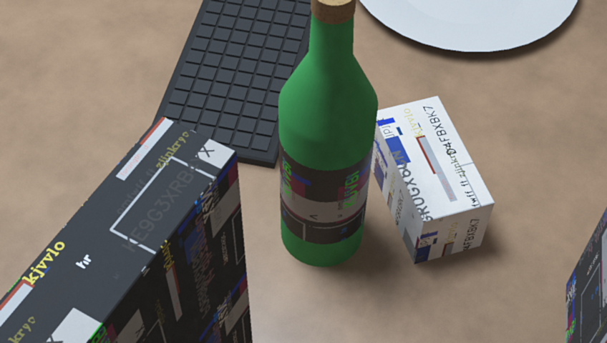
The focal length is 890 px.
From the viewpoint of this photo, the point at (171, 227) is 50.1 cm away.
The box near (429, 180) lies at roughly 77.3 cm from the camera.
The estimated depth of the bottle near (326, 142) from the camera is 65.5 cm.
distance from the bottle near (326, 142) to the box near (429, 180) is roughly 15.3 cm
